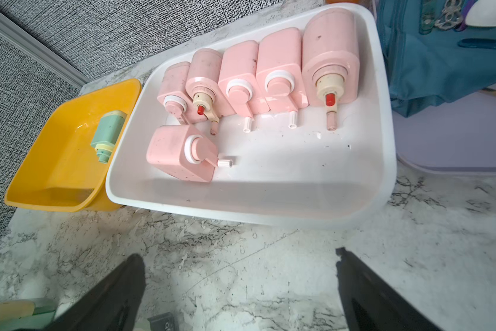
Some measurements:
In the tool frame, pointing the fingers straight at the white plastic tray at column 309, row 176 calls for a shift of 8 cm right and 4 cm down.
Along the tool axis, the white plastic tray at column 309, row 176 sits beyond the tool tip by 14 cm.
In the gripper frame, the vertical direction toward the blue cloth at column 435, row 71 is up.
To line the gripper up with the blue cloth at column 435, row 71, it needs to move 19 cm right.
